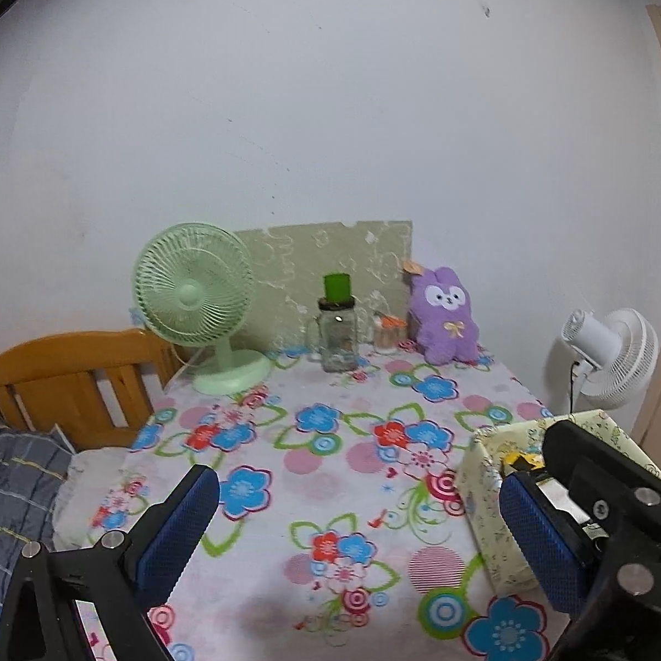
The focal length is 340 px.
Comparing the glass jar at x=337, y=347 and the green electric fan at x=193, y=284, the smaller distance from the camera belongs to the green electric fan.
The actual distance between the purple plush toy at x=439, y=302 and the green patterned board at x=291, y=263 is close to 12.9 in.
